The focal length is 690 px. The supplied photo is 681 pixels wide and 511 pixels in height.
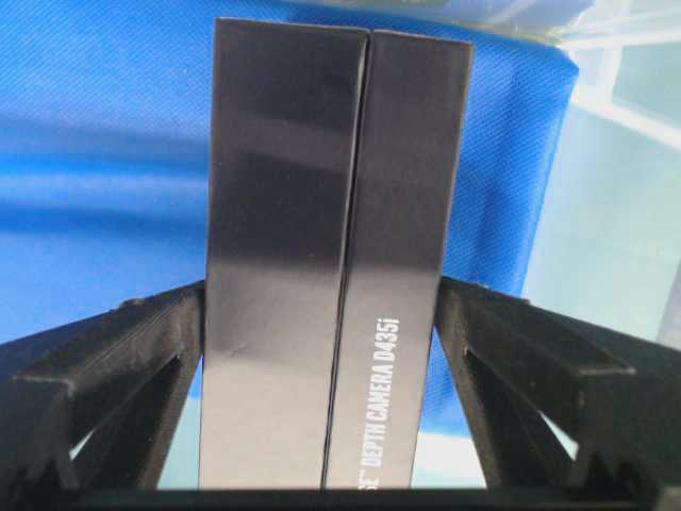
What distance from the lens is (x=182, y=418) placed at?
0.25 meters

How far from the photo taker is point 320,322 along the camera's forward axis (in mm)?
138

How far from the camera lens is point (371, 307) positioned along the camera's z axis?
13.9 cm

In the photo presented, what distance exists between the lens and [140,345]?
11.0 centimetres

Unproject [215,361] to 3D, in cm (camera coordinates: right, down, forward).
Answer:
(-2.5, 1.9, 14.0)

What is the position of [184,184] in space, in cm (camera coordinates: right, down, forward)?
(-5.0, -2.7, 22.7)

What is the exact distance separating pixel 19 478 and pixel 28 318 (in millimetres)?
190

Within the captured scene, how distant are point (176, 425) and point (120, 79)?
0.13 meters

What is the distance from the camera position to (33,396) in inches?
3.35

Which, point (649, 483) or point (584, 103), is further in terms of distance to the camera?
point (584, 103)

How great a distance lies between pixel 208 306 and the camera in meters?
0.14

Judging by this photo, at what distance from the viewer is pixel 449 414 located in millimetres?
248

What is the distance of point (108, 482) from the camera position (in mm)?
116

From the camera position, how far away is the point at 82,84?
0.21m

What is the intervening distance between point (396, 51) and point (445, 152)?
21 mm

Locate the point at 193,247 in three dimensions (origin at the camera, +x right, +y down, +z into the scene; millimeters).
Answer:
(-49, -6, 234)

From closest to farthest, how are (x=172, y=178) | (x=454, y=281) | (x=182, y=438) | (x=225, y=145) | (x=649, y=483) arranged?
(x=649, y=483) < (x=225, y=145) < (x=454, y=281) < (x=172, y=178) < (x=182, y=438)

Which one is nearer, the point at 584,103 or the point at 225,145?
the point at 225,145

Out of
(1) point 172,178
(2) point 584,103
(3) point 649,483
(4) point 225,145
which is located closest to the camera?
(3) point 649,483

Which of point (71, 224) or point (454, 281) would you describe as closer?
point (454, 281)

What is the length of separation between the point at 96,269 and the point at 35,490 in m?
0.17

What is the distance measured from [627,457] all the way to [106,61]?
0.19 metres

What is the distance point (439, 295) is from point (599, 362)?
5.7cm
